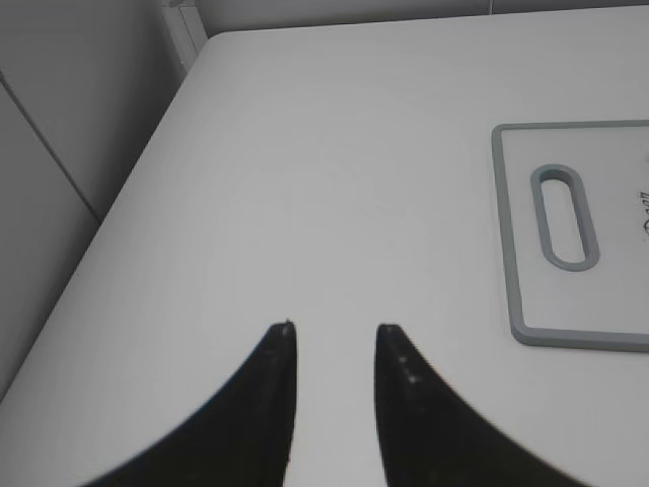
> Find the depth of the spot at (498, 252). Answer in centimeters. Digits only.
39.2
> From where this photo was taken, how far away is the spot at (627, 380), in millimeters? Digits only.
317
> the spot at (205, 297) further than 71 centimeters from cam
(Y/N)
N
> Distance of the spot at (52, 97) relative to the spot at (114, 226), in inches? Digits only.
4.9
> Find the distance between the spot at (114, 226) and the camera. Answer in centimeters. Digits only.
47.7
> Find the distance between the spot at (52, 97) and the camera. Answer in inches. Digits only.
17.5
